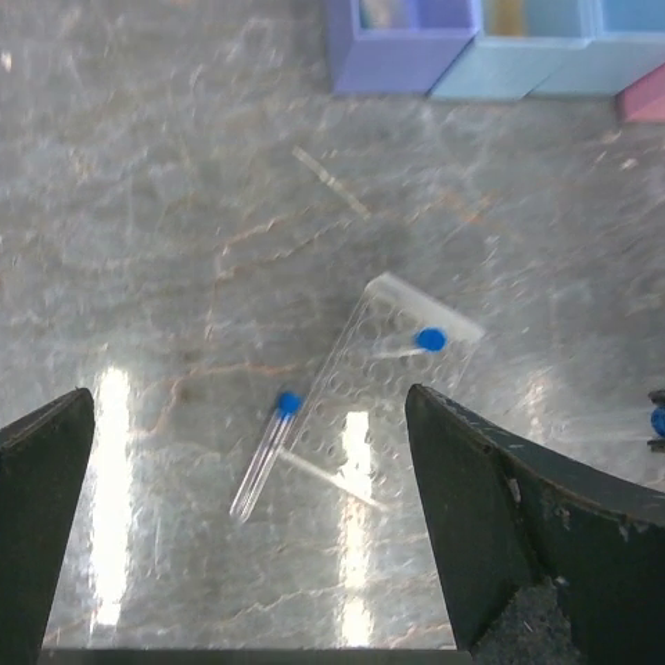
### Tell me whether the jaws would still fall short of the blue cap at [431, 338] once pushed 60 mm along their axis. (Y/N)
Y

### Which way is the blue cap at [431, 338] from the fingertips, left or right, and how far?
95 mm to the right

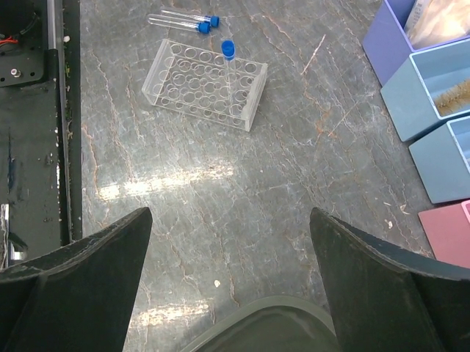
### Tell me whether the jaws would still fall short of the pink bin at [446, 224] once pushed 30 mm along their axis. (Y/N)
Y

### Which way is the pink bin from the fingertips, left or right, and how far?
210 mm to the right

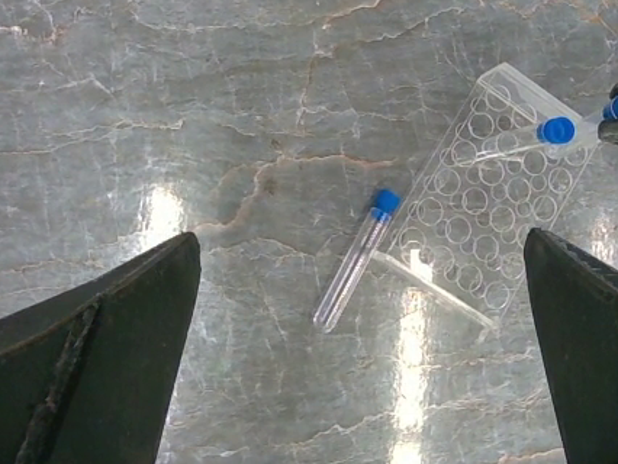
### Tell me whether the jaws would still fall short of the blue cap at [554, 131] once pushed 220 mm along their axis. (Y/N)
N

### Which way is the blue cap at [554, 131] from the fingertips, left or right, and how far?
91 mm to the right

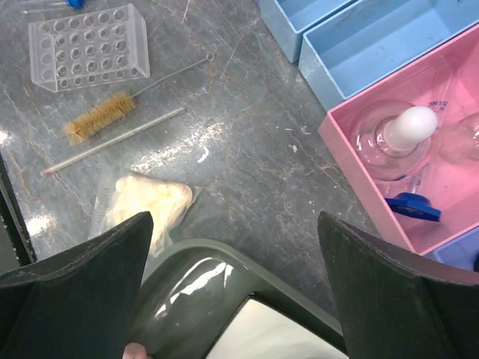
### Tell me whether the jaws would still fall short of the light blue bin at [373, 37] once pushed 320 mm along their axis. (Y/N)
N

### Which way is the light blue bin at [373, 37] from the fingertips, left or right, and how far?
157 mm to the right

